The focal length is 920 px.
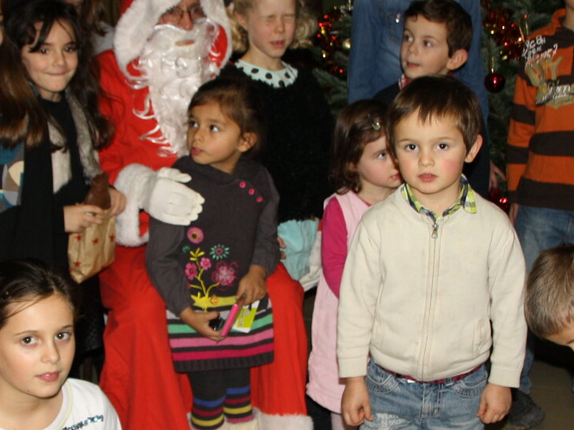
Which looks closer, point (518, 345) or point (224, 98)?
point (518, 345)

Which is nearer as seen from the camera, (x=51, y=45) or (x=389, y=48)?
(x=51, y=45)

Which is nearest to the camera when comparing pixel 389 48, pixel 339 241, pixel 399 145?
pixel 399 145

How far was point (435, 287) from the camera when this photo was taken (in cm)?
220

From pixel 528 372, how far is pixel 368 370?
114 cm

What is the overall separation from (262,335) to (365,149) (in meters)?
0.63

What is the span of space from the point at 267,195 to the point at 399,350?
2.37ft

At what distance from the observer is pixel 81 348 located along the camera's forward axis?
110 inches

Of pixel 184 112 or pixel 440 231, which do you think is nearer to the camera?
pixel 440 231

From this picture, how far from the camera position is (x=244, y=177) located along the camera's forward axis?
2.71 metres

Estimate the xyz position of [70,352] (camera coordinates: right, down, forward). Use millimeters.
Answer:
(-462, 293, 1936)

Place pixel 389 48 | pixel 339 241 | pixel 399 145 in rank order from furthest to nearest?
pixel 389 48 → pixel 339 241 → pixel 399 145

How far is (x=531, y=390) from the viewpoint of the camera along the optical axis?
11.9 ft

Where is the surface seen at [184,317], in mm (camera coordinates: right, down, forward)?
(-298, 296, 2653)

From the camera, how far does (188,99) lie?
3.00 metres

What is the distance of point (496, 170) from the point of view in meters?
3.63

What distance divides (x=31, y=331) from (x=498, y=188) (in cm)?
220

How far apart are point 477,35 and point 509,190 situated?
55 cm

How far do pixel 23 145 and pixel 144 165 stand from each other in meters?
0.59

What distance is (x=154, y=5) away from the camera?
9.82 ft

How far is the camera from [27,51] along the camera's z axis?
8.26ft

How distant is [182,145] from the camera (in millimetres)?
3006

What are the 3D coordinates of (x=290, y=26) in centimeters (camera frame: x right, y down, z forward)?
(1, -60, 294)
